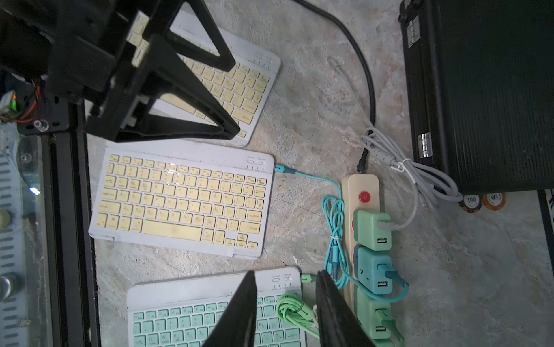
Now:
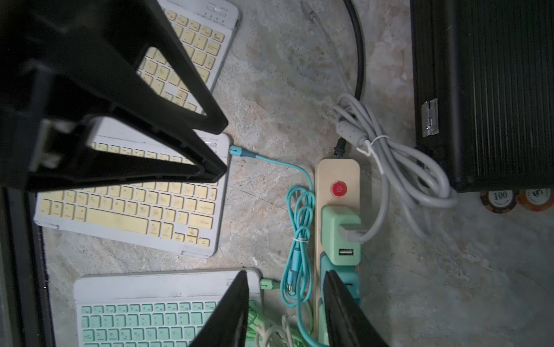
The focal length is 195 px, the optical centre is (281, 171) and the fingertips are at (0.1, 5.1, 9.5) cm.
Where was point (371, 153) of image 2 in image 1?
[404, 170]
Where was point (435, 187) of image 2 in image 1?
[448, 192]
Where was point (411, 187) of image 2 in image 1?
[434, 193]
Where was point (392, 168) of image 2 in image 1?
[419, 179]
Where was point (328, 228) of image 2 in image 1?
[367, 224]
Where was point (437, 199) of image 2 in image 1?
[450, 199]
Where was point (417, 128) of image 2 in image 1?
[414, 151]
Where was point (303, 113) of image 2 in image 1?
[331, 139]
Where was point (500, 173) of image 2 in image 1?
[474, 183]
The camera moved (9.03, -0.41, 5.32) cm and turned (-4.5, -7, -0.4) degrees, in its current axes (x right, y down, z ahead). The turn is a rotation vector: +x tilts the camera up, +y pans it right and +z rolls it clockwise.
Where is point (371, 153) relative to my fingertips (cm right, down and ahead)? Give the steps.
Same point in image 1: (404, 170)
Lens distortion: small
With the camera's turn undone = (404, 170) rotated by (4.5, 7, 0.4) degrees = (441, 155)
Parallax in x = 441 - 371 = 70 px
Pixels from centre = 441 - 281 = 160 px
Depth = (focal length · move right - pixels from centre · move ahead) / parallax = (195 · 9.03 - 160 · 5.32) / 70 = (1760.85 - 851.2) / 70 = 909.65 / 70 = 13.0 cm
Right of the camera = (x - centre x) · depth / focal length = (371 - 281) · 13.0 / 195 = 6.0 cm
Down from the camera = (y - centre y) · depth / focal length = (153 - 171) · 13.0 / 195 = -1.2 cm
From the fingertips = (right, down, depth) - fingertips = (6.0, -1.2, 13.0) - (0.1, 5.1, 9.5) = (5.9, -6.3, 3.5) cm
Between the fingers? no
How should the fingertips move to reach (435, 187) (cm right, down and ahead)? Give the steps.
Same point in image 1: (448, 192)
Lens distortion: small
With the camera's turn undone = (448, 192) rotated by (4.5, 7, 0.4) degrees = (493, 180)
Parallax in x = 493 - 435 = 58 px
Pixels from centre = 493 - 281 = 212 px
Depth = (focal length · move right - pixels from centre · move ahead) / parallax = (195 · 9.03 - 212 · 5.32) / 58 = (1760.85 - 1127.84) / 58 = 633.01 / 58 = 10.9 cm
Right of the camera = (x - centre x) · depth / focal length = (435 - 281) · 10.9 / 195 = 8.6 cm
Down from the camera = (y - centre y) · depth / focal length = (187 - 171) · 10.9 / 195 = 0.9 cm
From the fingertips = (right, down, depth) - fingertips = (8.6, 0.9, 10.9) - (0.1, 5.1, 9.5) = (8.5, -4.2, 1.4) cm
Between the fingers? no
